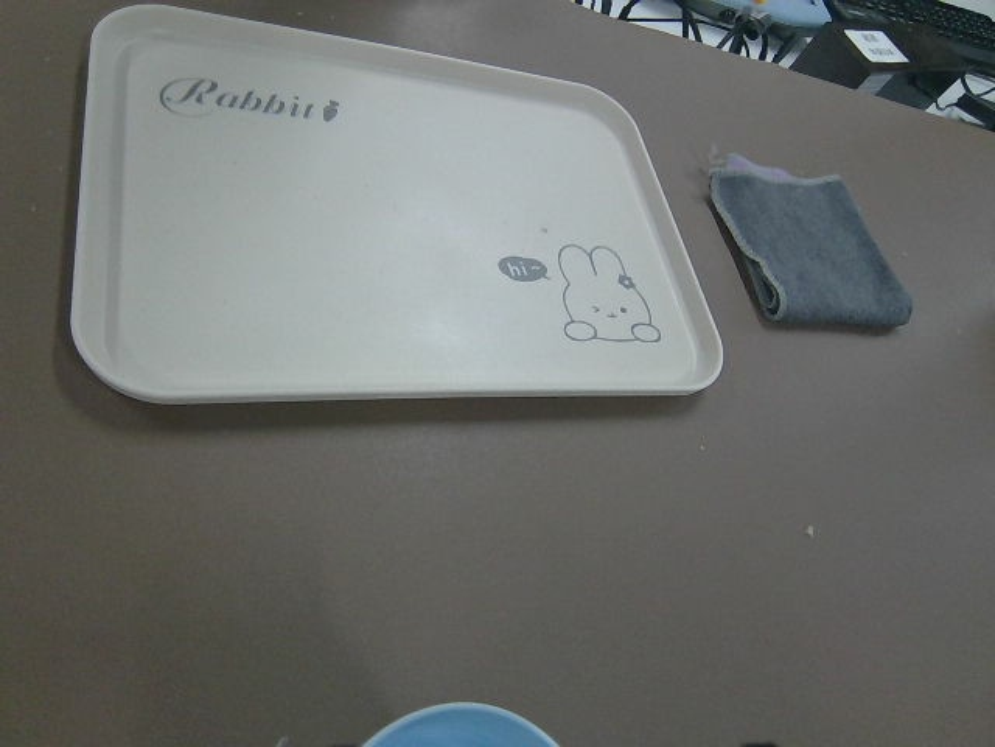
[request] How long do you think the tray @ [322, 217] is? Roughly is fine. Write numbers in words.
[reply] Three hundred twelve millimetres
